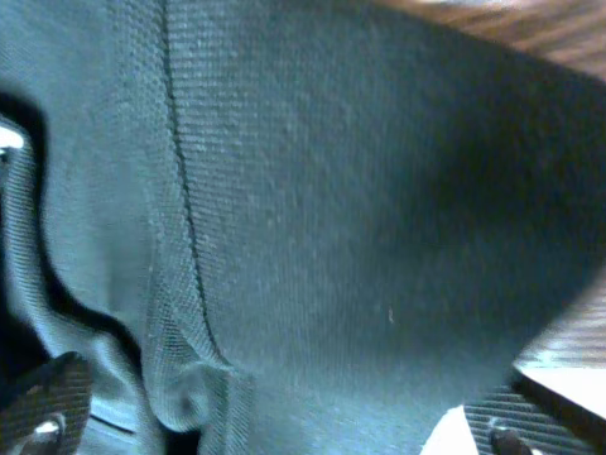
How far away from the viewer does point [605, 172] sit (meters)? 0.068m
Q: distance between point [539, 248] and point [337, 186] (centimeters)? 3.7cm
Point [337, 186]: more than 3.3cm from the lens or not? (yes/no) yes
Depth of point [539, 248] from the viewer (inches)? 2.9in
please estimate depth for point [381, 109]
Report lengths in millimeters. 64mm
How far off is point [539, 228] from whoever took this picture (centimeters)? 7.2cm
